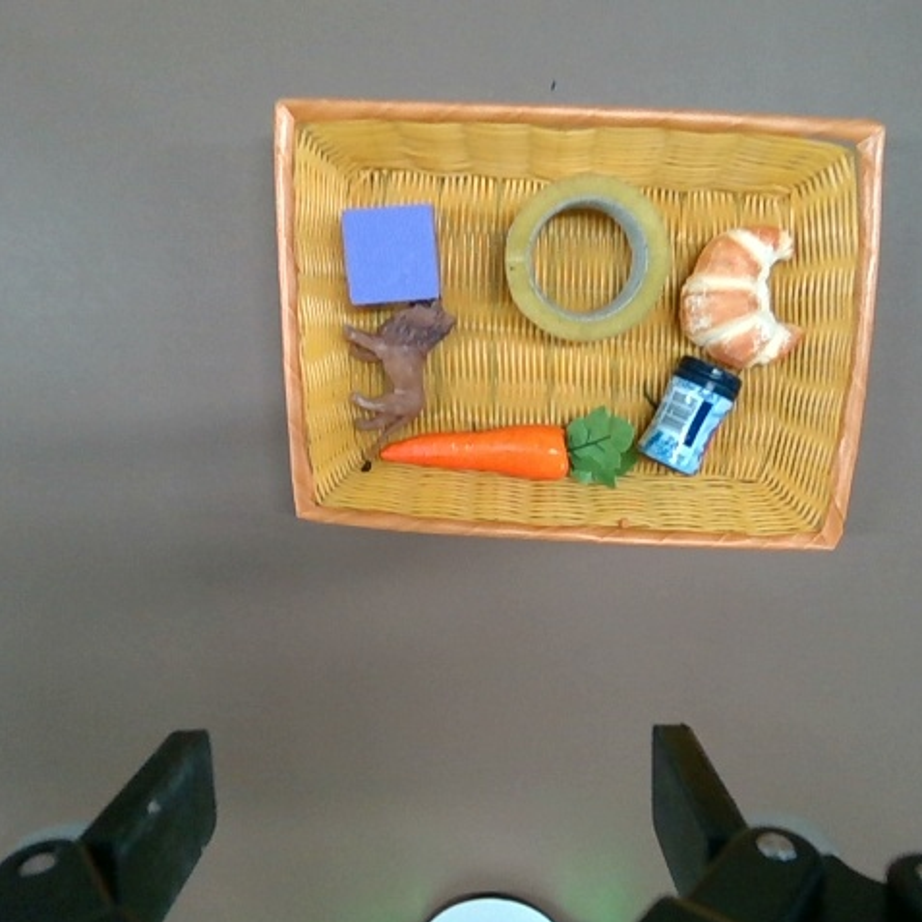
**Which side of the photo is the tape at pixel (605,194) on, left or right?**
right

**Which of the small bottle at pixel (700,395) or the tape at pixel (605,194) sits with a smaller gap to the image's upper border?**
the tape

**Reading the image line by line, starting at the top like a page of text, which of the small bottle at pixel (700,395) or the tape at pixel (605,194) comes later?**
the small bottle

